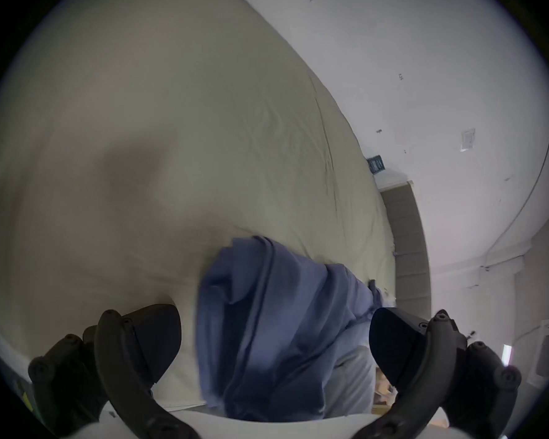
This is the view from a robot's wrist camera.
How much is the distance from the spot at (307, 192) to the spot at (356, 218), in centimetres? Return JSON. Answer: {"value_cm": 24.9}
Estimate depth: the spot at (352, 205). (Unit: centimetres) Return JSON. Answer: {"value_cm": 39.2}
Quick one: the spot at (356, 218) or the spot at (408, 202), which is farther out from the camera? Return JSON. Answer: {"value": "spot at (408, 202)"}
